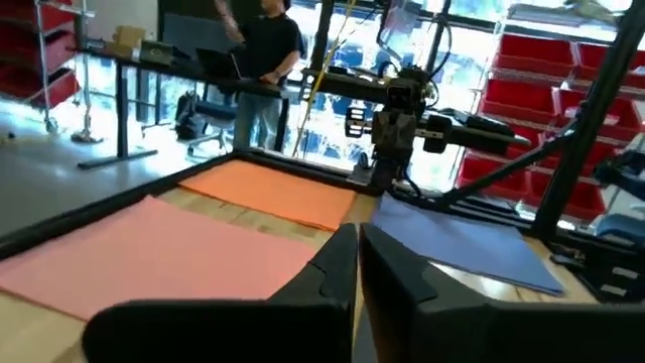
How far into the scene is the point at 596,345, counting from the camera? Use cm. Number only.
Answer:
3.6
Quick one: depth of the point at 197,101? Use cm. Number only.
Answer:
317.4
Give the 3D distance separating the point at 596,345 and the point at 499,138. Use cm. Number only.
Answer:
111.7
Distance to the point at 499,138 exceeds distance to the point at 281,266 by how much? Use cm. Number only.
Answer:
61.9
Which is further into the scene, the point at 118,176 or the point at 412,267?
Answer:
point at 118,176
